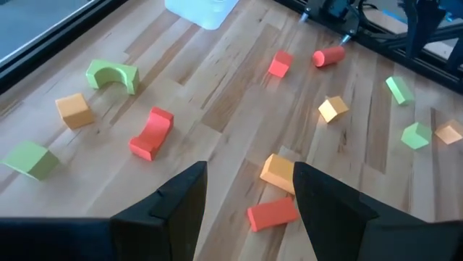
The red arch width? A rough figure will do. roughly 0.03 m
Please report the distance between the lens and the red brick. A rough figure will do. roughly 0.29 m
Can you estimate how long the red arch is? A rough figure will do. roughly 0.07 m
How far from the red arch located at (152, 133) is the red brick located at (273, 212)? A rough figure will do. roughly 0.19 m
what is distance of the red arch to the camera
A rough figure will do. roughly 0.31 m
